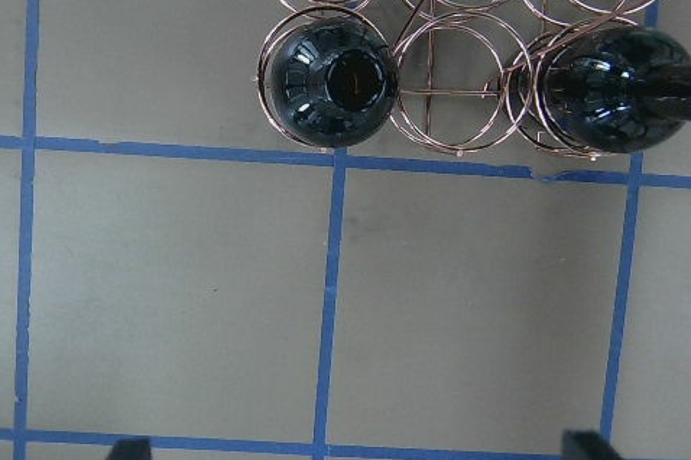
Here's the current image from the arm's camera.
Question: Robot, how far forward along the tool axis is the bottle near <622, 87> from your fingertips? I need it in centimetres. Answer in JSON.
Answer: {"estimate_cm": 19.6}

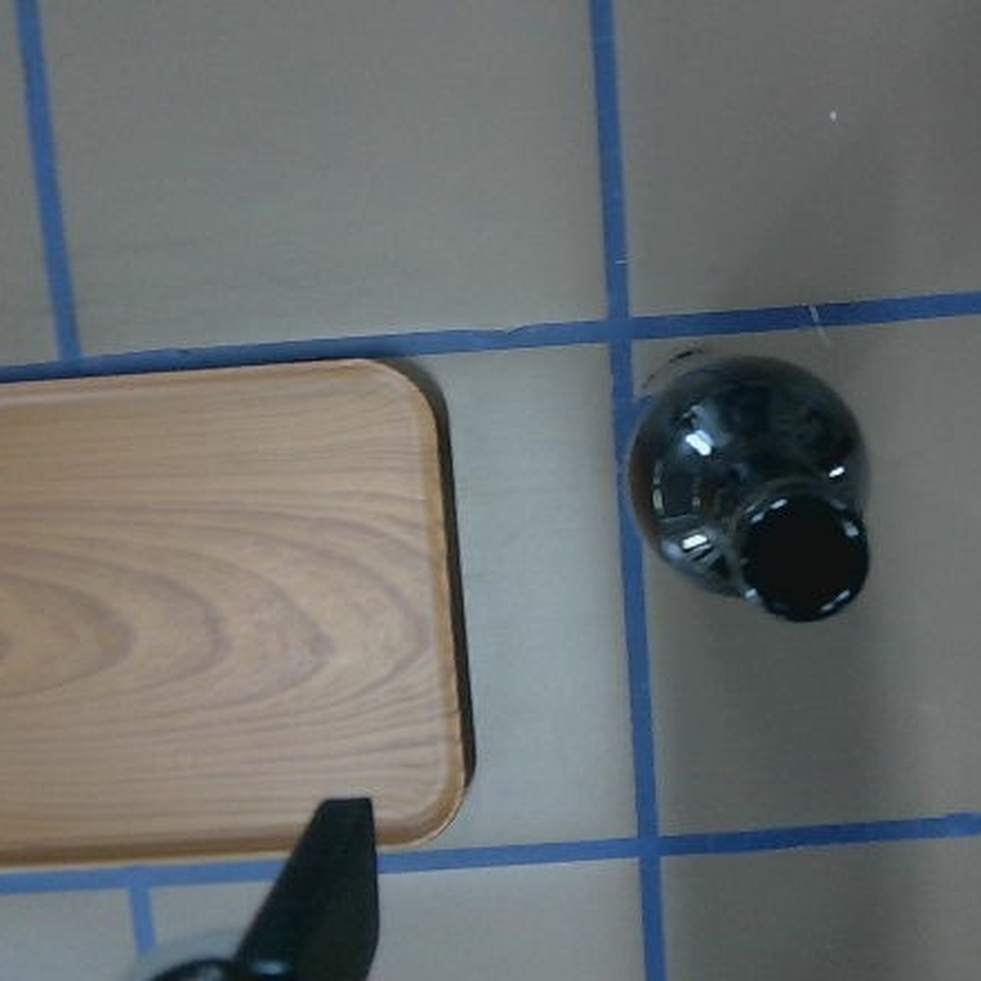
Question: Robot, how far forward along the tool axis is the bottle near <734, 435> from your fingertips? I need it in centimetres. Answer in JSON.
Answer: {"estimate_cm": 13.4}

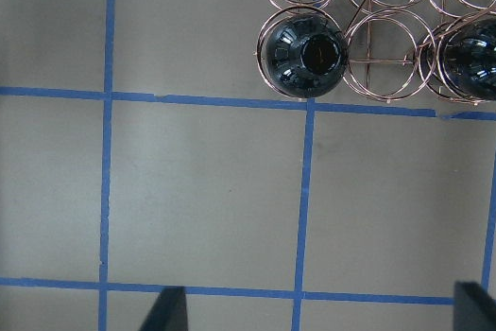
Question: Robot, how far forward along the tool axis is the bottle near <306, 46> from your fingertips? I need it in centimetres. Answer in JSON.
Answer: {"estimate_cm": 12.0}

